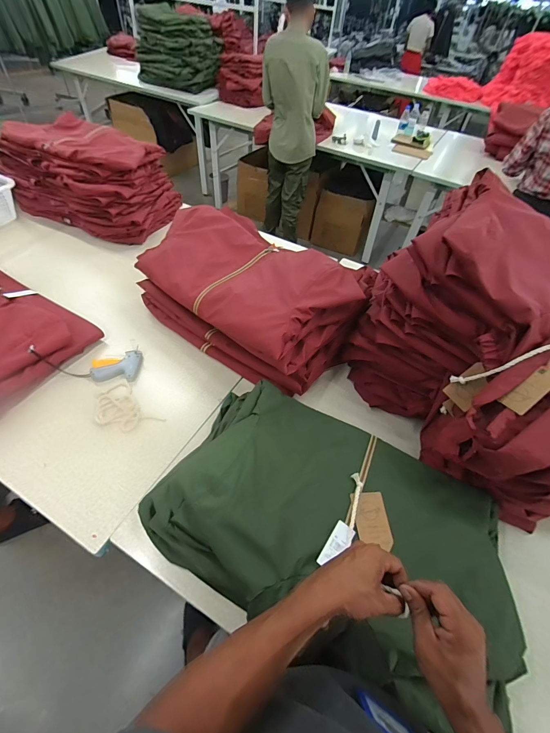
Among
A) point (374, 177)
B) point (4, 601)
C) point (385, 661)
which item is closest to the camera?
point (385, 661)

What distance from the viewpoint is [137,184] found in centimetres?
112.5

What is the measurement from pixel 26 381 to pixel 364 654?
33.65 inches

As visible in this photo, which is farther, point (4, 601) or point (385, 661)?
point (4, 601)

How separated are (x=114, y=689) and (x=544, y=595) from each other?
4.186 ft

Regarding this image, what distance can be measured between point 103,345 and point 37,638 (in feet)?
3.431

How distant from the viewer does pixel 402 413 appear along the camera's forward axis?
2.598ft

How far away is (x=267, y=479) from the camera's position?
0.585 meters

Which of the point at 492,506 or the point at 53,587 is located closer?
the point at 492,506

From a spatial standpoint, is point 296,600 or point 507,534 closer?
point 296,600

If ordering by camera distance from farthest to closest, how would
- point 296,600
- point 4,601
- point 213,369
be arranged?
point 4,601
point 213,369
point 296,600

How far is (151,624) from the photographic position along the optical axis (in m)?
1.135

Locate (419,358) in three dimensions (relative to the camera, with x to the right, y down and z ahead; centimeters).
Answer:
(32.4, -1.7, 72.4)

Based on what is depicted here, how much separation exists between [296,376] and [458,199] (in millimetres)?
545

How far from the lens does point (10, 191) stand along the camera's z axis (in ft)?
3.846

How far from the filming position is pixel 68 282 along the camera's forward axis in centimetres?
106.9

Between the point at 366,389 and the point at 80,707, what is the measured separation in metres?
1.336

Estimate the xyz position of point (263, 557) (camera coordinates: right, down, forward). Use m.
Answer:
(-0.018, 0.301, 0.511)

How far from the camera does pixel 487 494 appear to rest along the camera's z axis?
24.87 inches

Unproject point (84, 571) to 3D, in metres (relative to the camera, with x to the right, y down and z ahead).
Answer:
(-0.713, 0.769, 1.210)

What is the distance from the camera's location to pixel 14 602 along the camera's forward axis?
3.688 ft

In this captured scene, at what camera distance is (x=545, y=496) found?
558 mm

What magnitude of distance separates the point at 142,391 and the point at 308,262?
0.526 m
